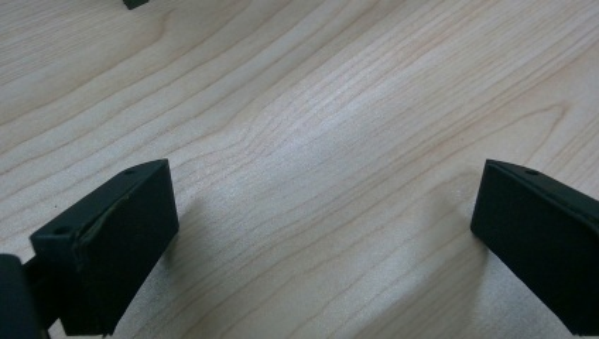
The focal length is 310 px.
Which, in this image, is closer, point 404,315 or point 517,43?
point 404,315

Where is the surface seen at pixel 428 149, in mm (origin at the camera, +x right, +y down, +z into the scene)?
(60, -10, 142)

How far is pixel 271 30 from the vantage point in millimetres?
175

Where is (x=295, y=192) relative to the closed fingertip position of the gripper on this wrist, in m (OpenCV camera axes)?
(-0.011, 0.002, 0.019)

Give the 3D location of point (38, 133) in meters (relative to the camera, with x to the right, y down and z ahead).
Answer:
(-0.122, -0.017, 0.143)

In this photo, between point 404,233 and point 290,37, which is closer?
point 404,233

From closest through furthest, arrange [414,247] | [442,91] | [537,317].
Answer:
[537,317], [414,247], [442,91]

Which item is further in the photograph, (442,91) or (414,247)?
(442,91)

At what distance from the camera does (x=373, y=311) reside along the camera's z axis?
11.2 cm

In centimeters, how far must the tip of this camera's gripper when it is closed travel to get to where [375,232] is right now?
3.0

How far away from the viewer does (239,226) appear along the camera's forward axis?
0.412ft

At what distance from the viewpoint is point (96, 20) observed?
177mm

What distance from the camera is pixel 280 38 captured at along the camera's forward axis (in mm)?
173

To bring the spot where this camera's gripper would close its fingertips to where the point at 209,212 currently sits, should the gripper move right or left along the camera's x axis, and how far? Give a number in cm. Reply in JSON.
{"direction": "left", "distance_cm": 4.6}

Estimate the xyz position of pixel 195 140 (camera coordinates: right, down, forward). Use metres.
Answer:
(-0.048, -0.014, 0.143)

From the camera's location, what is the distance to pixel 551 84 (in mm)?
160

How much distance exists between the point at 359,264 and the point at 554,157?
4.17 inches

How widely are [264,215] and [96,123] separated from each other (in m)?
0.09

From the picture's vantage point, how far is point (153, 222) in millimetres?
79

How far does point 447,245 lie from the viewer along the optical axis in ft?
0.40

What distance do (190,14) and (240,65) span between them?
5.1 centimetres

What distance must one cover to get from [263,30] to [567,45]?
0.567ft

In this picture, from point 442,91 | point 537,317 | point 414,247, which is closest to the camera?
point 537,317

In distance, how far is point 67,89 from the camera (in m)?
0.15

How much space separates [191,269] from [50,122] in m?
0.10

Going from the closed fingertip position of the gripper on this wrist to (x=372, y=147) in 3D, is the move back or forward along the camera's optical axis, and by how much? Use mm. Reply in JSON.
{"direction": "forward", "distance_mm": 29}

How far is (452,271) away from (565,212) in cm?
5.8
